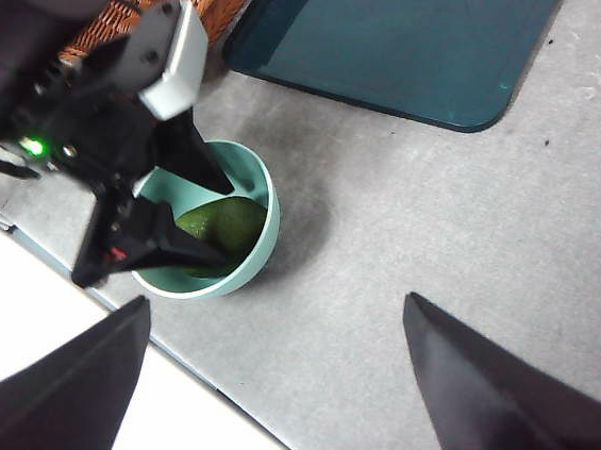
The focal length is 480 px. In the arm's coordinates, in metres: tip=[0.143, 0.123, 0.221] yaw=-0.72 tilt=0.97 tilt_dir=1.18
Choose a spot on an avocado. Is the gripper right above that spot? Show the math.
Avocado: pixel (228, 221)
Spot straight below the gripper: (419, 403)
Offset right in the image ≈ -0.104 m
Offset up in the image ≈ 0.112 m
Image right, in the arm's axes = (cos(yaw), sin(yaw)) = (cos(-0.72), sin(-0.72)) = (0.752, -0.659)
Image up, in the arm's axes = (-sin(yaw), cos(yaw)) = (0.659, 0.752)
Move = offset right × image right + offset up × image up = -0.104 × (0.752, -0.659) + 0.112 × (0.659, 0.752) = (-0.004, 0.153) m
Goal = tip + move = (0.143, 0.123) + (-0.004, 0.153) = (0.139, 0.276) m
Distance to move = √((-0.004)² + 0.153²) = 0.153 m
Lined up (within 0.02 m)? 0.153 ≥ 0.02, so no
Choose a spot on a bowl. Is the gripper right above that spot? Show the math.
Bowl: pixel (270, 207)
Spot straight below the gripper: (419, 403)
Offset right in the image ≈ -0.070 m
Offset up in the image ≈ 0.114 m
Image right, in the arm's axes = (cos(yaw), sin(yaw)) = (cos(-0.72), sin(-0.72)) = (0.752, -0.659)
Image up, in the arm's axes = (-sin(yaw), cos(yaw)) = (0.659, 0.752)
Move = offset right × image right + offset up × image up = -0.070 × (0.752, -0.659) + 0.114 × (0.659, 0.752) = (0.022, 0.132) m
Goal = tip + move = (0.143, 0.123) + (0.022, 0.132) = (0.165, 0.255) m
Distance to move = √(0.022² + 0.132²) = 0.134 m
Lined up (within 0.02 m)? 0.134 ≥ 0.02, so no
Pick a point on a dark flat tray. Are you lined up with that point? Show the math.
Dark flat tray: pixel (396, 27)
Spot straight below the gripper: (419, 403)
Offset right in the image ≈ 0.023 m, ignoring height (the point only appears left of the landing spot because of the viewpoint)
Offset up in the image ≈ 0.289 m
Image right, in the arm's axes = (cos(yaw), sin(yaw)) = (cos(-0.72), sin(-0.72)) = (0.752, -0.659)
Image up, in the arm's axes = (-sin(yaw), cos(yaw)) = (0.659, 0.752)
Move = offset right × image right + offset up × image up = 0.023 × (0.752, -0.659) + 0.289 × (0.659, 0.752) = (0.208, 0.202) m
Goal = tip + move = (0.143, 0.123) + (0.208, 0.202) = (0.351, 0.325) m
Distance to move = √(0.208² + 0.202²) = 0.290 m
Lined up (within 0.02 m)? 0.290 ≥ 0.02, so no
